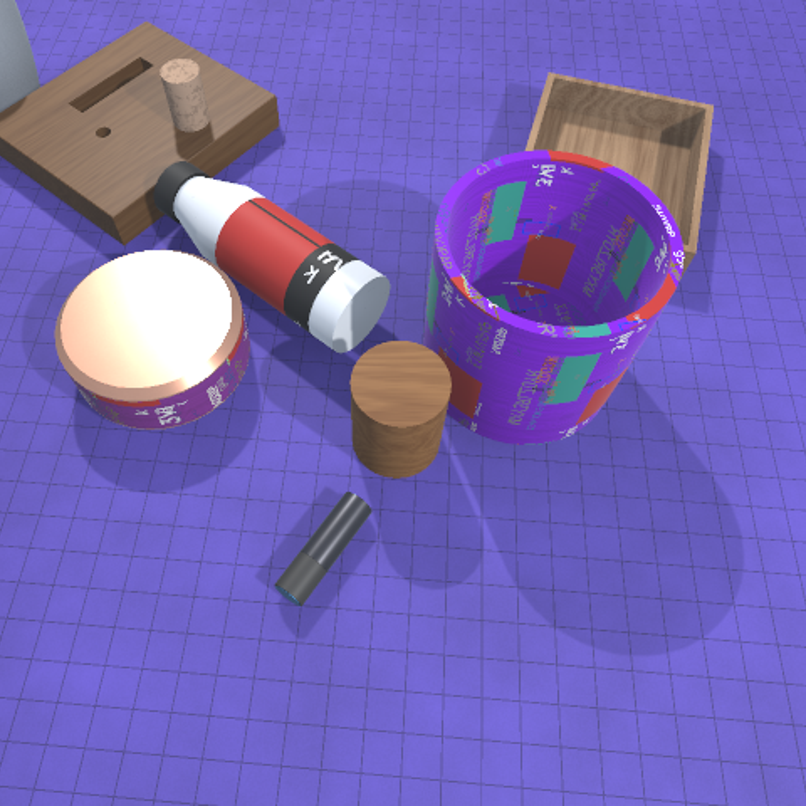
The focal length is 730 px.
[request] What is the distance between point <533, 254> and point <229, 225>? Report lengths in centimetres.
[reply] 14.8cm
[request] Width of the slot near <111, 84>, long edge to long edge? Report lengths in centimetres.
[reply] 1.3cm
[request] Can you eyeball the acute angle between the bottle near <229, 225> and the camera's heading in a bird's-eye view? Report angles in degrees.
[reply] 56 degrees
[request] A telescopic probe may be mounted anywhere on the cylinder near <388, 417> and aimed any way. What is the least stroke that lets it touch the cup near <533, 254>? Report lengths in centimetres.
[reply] 0.6cm
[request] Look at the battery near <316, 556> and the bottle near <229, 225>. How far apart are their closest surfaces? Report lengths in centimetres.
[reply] 7.1cm
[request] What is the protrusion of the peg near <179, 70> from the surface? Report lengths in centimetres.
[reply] 3.1cm
